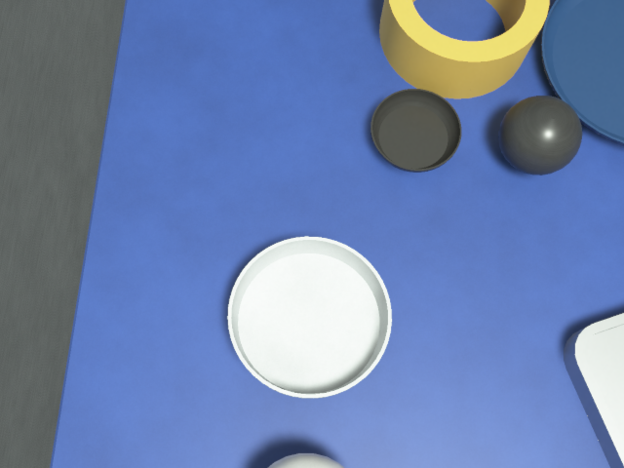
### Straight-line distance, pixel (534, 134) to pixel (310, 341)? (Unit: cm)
18.8

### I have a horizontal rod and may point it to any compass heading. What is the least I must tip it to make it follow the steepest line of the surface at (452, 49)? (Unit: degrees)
0

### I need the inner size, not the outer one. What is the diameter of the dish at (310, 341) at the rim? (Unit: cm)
9.4

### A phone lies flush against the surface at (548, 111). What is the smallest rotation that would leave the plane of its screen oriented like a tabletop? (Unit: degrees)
11

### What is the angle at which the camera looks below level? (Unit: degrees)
72

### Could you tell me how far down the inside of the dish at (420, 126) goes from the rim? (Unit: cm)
1.2

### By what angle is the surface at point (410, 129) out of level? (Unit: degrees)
0

